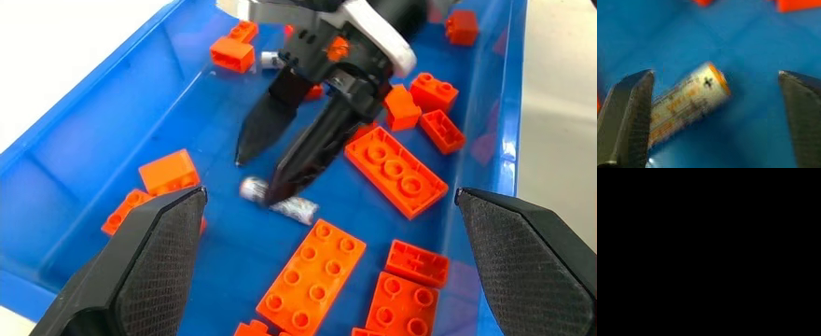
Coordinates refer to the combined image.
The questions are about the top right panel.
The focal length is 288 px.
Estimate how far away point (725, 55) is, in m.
0.12
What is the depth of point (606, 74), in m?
0.13
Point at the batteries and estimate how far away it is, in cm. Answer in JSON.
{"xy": [685, 99], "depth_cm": 10.6}
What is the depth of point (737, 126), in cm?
10.6
